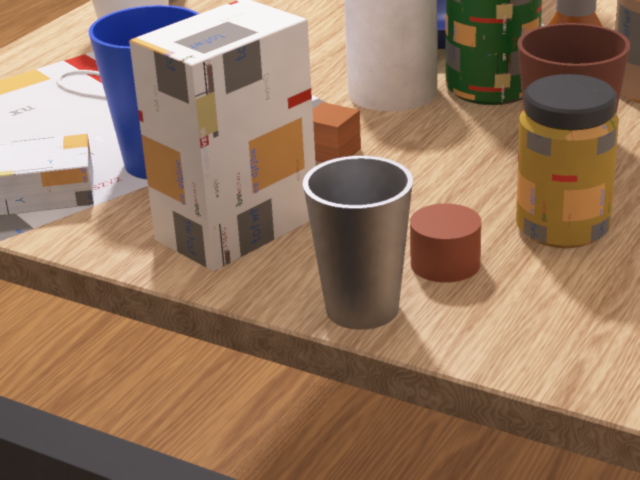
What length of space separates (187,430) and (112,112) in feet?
2.670

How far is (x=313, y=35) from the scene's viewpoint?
126.2 cm

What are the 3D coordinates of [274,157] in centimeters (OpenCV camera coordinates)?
(-3.1, -5.7, 90.2)

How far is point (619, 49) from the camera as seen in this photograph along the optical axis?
0.955m

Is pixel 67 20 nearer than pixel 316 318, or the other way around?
pixel 316 318

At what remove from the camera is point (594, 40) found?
975 mm

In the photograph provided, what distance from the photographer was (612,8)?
1.286 metres

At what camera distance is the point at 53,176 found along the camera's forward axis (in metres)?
0.971

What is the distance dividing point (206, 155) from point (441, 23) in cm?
47.4

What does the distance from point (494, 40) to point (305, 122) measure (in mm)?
235

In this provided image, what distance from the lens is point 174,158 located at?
877 mm

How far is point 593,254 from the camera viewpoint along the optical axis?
896mm

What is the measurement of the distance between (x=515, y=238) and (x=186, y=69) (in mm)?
262

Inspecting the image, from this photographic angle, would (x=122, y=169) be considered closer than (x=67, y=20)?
Yes

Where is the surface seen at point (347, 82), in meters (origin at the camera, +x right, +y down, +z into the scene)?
(0.024, -0.136, 1.133)

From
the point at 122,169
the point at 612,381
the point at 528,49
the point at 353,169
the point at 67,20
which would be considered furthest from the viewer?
the point at 67,20

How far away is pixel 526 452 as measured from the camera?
5.466 feet
